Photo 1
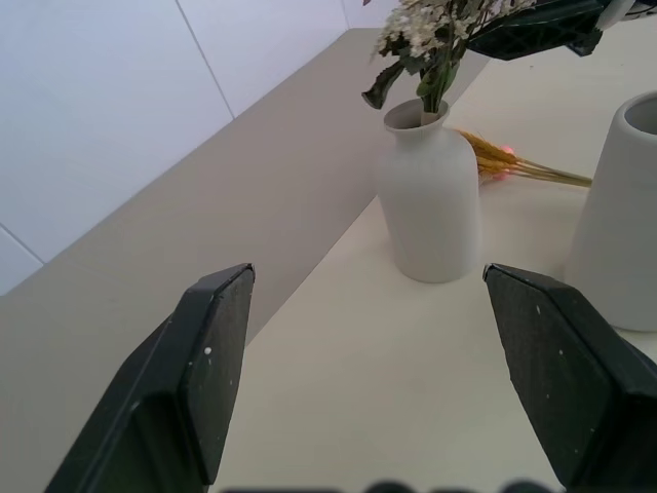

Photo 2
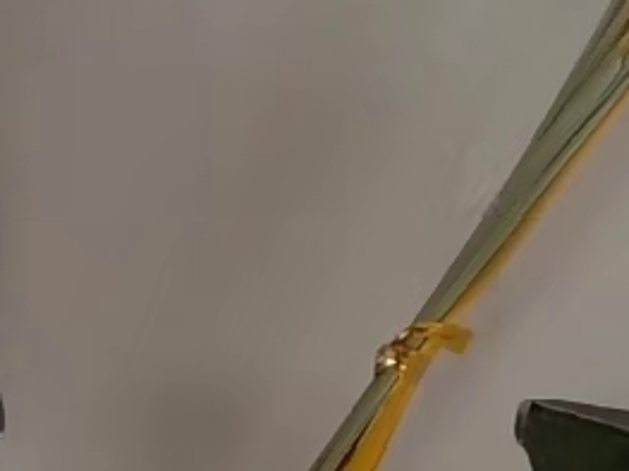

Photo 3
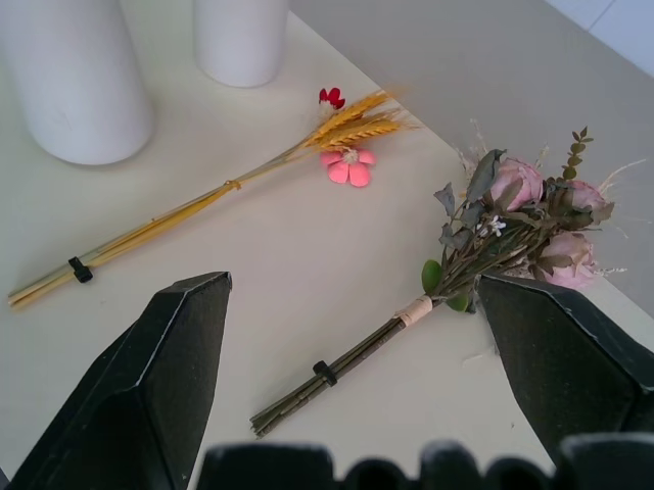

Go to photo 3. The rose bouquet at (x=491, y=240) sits 30.1 cm from the camera.
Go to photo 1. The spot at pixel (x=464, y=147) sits 28.7 cm from the camera.
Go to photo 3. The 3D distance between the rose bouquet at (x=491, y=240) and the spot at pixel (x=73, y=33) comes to 29.4 cm.
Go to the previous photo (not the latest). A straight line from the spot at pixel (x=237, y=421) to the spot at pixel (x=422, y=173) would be 4.9 cm long.
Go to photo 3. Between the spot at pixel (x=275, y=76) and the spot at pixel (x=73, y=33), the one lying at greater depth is the spot at pixel (x=275, y=76).
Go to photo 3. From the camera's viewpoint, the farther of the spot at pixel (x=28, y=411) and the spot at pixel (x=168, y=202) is the spot at pixel (x=168, y=202).
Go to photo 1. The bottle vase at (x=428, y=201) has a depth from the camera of 29.0 cm.
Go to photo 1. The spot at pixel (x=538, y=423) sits 8.1 cm from the camera.
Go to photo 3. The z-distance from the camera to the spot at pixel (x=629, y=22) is 56.9 cm.
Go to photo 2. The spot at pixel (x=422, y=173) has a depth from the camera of 15.4 cm.
